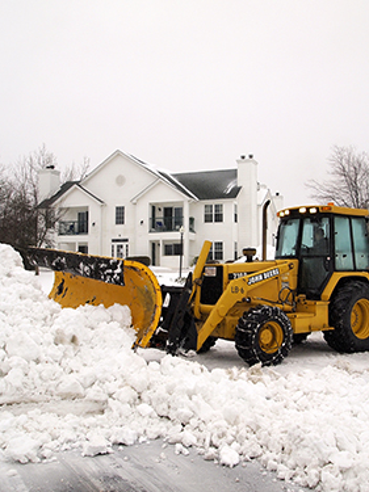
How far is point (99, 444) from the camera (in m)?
3.973
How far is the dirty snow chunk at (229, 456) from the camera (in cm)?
385.2
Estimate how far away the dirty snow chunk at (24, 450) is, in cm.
381.9
